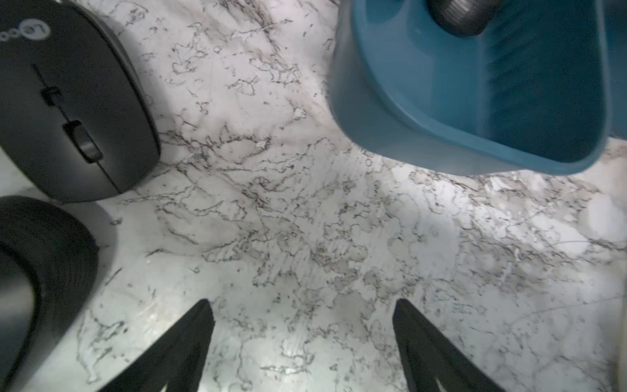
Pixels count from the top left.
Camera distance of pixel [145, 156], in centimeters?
11.2cm
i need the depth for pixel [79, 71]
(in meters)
0.101m
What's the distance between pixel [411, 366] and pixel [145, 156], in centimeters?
14.8cm
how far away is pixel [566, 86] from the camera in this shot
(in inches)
5.9in
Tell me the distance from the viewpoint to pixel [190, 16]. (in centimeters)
14.6cm
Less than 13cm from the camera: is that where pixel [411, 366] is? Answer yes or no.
yes
